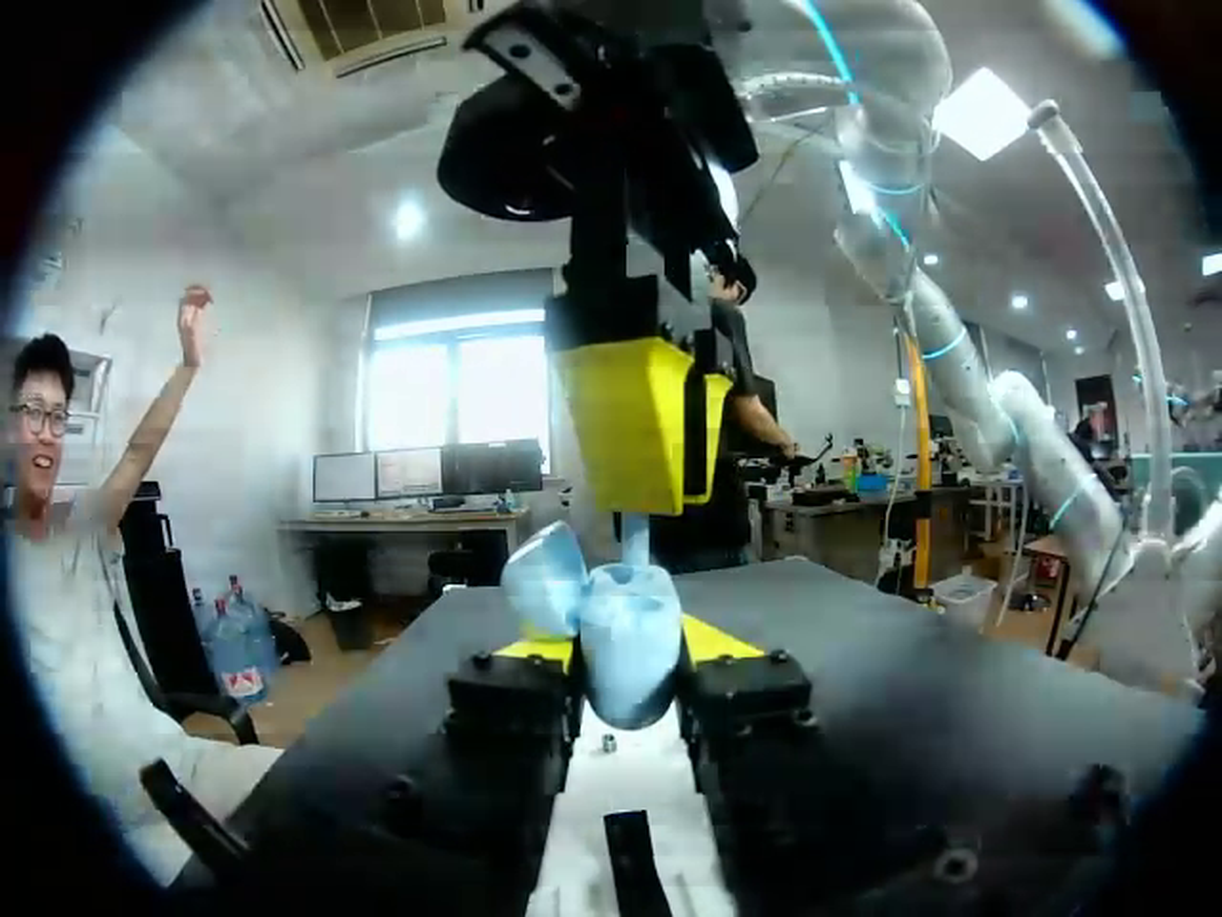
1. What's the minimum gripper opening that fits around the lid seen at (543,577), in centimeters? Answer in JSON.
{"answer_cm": 2.2}
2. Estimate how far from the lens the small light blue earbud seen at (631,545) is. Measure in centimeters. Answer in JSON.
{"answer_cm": 10.2}
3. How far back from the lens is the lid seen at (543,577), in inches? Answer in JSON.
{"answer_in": 3.8}
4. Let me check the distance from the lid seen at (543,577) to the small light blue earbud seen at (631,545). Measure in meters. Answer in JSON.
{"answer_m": 0.024}
